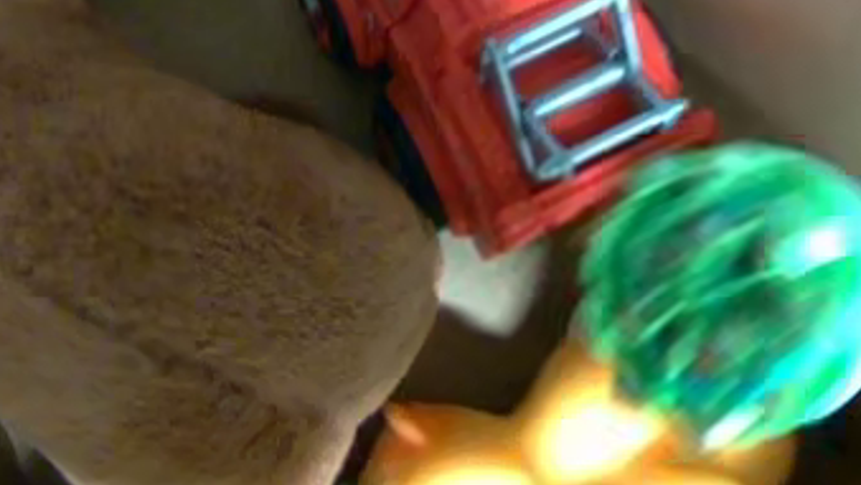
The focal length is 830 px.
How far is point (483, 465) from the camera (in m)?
0.156
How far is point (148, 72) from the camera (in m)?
0.129
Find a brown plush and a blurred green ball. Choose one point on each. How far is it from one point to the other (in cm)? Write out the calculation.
Brown plush: at (138, 293), depth ~ 11.5 cm
Blurred green ball: at (745, 293), depth ~ 12.9 cm
Difference across the image ~ 9.0 cm
Depth difference = 12.9 - 11.5 = 1.4 cm
Straight-line distance = sqrt(difference across the image**2 + depth difference**2) = sqrt(9.0**2 + 1.4**2) = 9.1 cm
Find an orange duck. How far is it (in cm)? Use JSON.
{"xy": [554, 481], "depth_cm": 16.0}
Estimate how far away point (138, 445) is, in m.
0.120
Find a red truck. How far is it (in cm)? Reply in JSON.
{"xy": [504, 24], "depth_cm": 13.9}
